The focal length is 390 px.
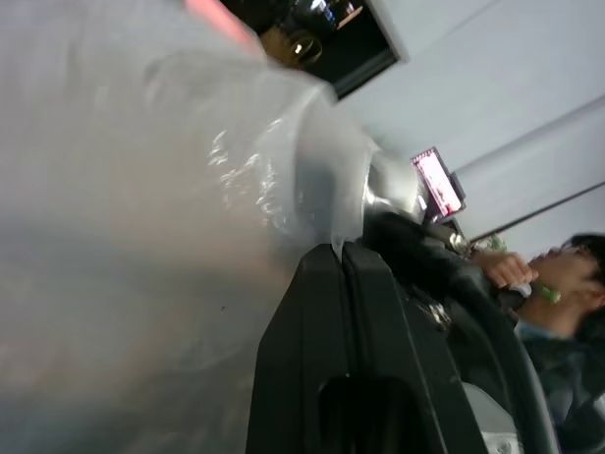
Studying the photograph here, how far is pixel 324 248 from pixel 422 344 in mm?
35

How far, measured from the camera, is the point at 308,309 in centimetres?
6.9

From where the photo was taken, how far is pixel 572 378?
2.731 feet

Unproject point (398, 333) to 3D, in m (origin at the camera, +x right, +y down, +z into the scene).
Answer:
(0.016, 0.017, 0.063)

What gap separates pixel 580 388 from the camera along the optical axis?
832mm

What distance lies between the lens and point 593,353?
84.1cm

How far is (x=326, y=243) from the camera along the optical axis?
9.1 cm

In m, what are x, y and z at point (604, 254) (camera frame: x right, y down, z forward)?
(0.721, 0.065, 0.917)

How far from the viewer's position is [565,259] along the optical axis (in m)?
0.930

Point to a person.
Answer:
[563,288]

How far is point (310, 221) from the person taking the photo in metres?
0.103

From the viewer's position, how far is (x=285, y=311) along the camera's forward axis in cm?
7.4
